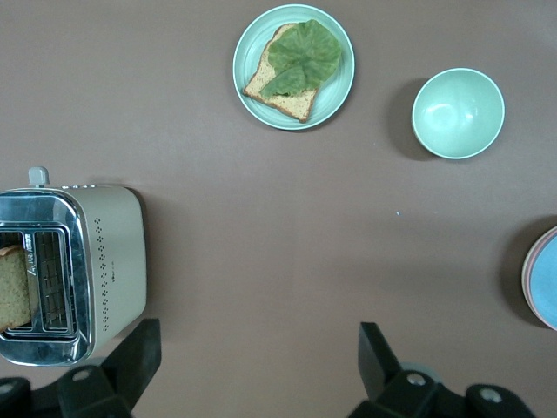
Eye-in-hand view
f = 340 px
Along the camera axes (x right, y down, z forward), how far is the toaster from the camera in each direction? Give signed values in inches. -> -10.6, 1.2, 17.7
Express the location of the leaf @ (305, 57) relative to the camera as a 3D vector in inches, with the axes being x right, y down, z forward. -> 1.5, -9.7, 20.8
